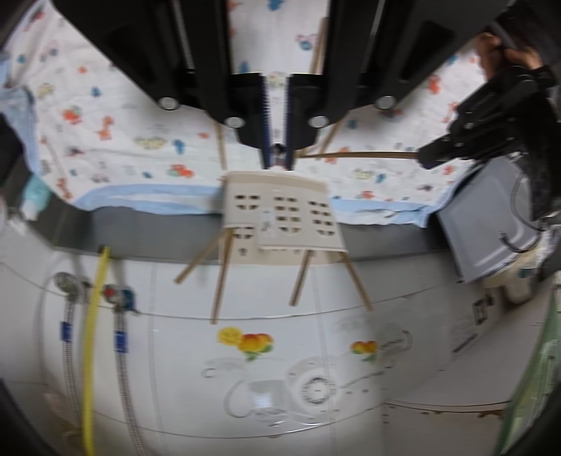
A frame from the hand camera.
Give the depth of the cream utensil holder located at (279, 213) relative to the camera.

0.334 meters

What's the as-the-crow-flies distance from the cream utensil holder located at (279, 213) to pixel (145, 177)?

0.255 meters

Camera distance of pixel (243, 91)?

0.068 meters

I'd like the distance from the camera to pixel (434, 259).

0.550 meters

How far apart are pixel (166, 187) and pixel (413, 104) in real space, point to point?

0.455 meters

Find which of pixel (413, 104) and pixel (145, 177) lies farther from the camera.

pixel (145, 177)

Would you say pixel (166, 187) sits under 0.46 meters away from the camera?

yes

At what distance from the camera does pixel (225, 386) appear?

0.289 meters

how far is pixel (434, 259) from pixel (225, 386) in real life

0.664 meters

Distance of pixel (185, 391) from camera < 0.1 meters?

no

